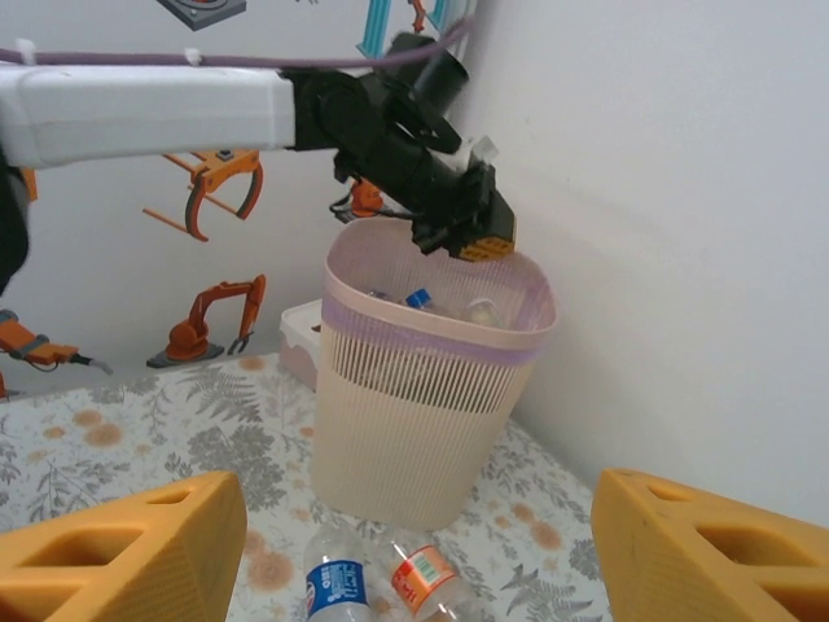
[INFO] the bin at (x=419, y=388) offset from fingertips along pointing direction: 0.354 m
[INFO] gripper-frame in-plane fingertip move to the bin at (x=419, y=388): right 0.002 m / down 0.224 m
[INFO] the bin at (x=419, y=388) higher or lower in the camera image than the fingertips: higher
